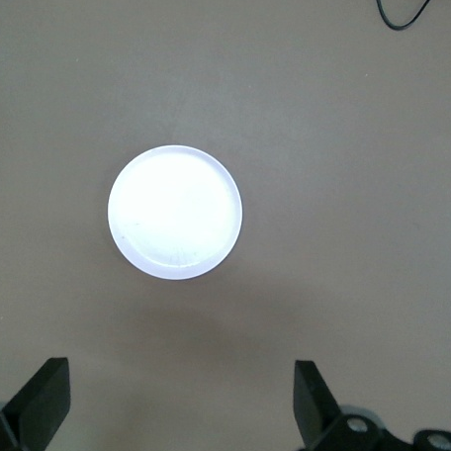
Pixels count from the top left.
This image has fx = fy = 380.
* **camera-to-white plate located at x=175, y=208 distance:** 54.3 cm
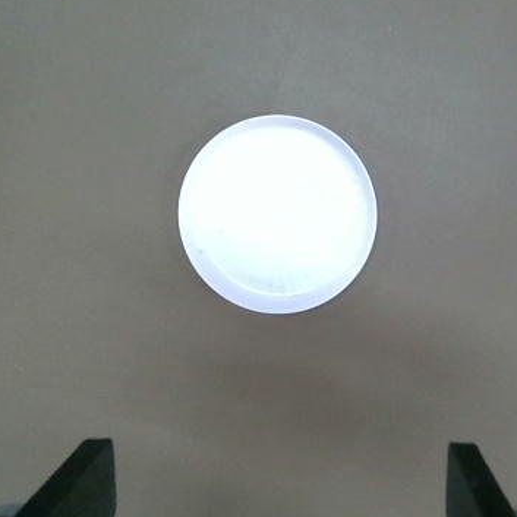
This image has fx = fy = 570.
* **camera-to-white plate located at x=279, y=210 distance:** 54.3 cm
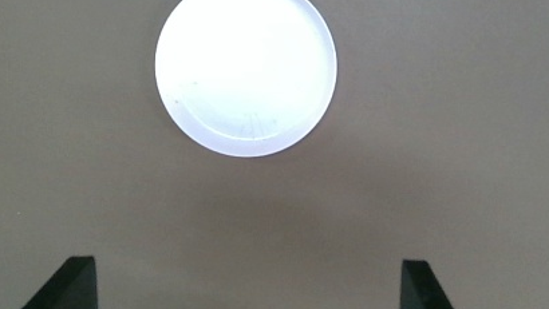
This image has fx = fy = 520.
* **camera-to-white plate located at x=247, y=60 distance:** 54.2 cm
